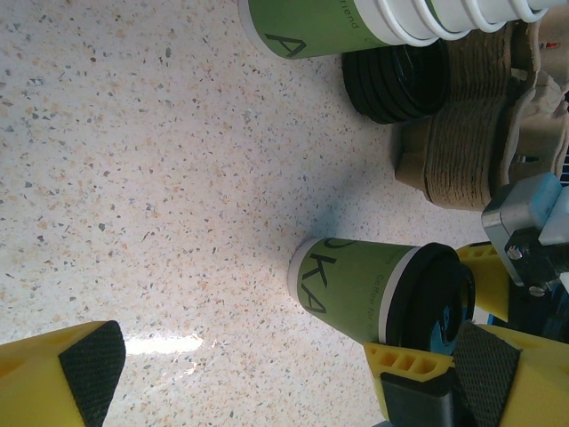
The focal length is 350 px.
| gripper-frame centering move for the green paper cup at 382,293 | Right by 5.6 centimetres, then down by 6.5 centimetres. |
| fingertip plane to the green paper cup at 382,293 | 9.7 centimetres. |
